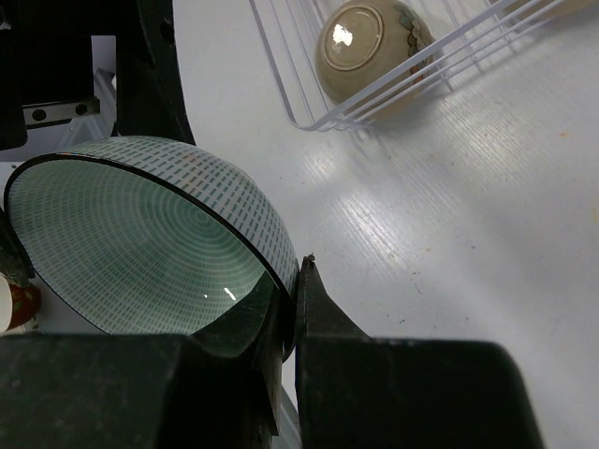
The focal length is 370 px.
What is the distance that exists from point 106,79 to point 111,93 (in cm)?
4.1

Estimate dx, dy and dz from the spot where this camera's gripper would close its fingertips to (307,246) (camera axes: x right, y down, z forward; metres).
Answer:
(0.005, 0.010, 0.295)

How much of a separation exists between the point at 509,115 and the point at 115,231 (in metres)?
0.334

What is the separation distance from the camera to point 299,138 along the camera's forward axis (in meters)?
0.455

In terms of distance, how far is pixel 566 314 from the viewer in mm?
305

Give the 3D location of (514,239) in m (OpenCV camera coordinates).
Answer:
(0.185, 0.016, 0.328)

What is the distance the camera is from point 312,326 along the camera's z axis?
0.081 meters

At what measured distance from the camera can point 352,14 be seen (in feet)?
1.046

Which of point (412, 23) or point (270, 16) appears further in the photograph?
point (270, 16)

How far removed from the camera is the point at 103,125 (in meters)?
0.685

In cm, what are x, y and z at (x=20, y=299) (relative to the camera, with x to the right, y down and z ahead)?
(-59.0, 15.9, 74.9)

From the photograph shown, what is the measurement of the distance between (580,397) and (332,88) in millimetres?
337

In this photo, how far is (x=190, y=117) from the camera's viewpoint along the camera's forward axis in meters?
0.564

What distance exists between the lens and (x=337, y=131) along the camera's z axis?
42.6 cm

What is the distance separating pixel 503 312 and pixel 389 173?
0.564ft

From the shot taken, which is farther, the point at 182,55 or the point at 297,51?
the point at 182,55

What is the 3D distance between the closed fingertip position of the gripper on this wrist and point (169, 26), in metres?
0.125

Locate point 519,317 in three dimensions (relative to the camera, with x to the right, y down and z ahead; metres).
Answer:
(0.188, 0.084, 0.323)

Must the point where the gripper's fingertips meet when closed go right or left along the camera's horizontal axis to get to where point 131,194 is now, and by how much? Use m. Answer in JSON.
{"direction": "left", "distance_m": 0.069}

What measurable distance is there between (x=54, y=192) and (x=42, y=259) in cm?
3.3

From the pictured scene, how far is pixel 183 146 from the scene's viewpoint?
0.399ft

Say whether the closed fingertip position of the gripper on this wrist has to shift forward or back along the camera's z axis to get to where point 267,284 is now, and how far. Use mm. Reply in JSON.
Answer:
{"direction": "back", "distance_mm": 37}

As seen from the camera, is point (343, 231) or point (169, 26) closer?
point (169, 26)

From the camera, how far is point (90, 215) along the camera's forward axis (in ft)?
0.501

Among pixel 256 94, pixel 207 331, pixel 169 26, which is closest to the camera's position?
pixel 207 331

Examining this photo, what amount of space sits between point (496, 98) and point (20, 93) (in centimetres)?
35.6

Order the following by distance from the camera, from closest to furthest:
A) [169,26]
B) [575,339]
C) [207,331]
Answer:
[207,331] < [169,26] < [575,339]
